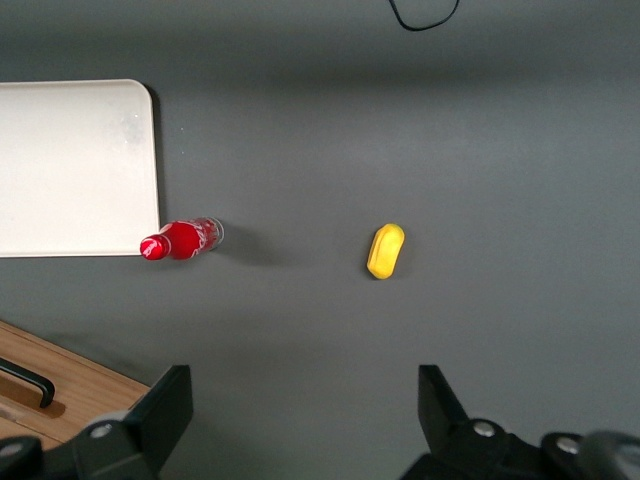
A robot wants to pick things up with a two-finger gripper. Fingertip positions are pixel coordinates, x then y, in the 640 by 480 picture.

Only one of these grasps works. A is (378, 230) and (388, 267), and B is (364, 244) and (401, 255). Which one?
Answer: B

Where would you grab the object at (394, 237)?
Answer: [[365, 242], [400, 255]]

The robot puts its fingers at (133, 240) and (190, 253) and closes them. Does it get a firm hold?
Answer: Yes

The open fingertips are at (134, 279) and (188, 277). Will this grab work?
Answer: No

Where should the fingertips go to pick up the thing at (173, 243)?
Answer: [[153, 263], [158, 225]]

